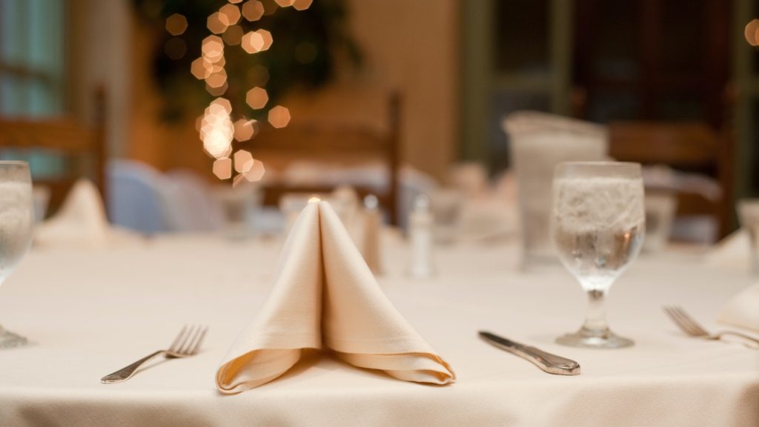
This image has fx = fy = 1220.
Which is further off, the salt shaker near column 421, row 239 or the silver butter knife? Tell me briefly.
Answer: I think the salt shaker.
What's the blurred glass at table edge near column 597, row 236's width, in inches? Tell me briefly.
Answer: About 3.1 inches across.
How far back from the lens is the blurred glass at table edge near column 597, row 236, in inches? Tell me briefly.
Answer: 41.1 inches or so.
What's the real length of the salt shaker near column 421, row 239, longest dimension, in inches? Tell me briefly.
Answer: 4.2 inches end to end.
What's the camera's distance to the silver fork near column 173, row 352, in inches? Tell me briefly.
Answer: I'd estimate 38.7 inches.
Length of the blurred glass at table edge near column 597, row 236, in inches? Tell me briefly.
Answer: My estimate is 6.3 inches.
